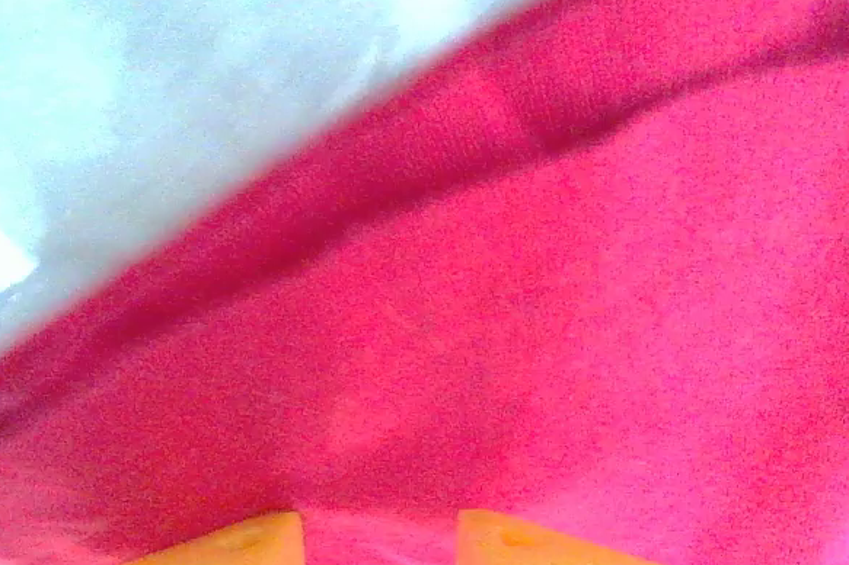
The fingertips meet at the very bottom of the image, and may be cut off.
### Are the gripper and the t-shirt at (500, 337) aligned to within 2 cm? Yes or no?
No.

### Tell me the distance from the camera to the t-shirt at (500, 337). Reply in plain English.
From the viewpoint of this photo, the t-shirt at (500, 337) is 8.6 cm away.

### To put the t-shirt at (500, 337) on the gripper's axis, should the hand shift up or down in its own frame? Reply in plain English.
In the gripper's frame, pointing straight at the t-shirt at (500, 337) requires the gripper to move up.

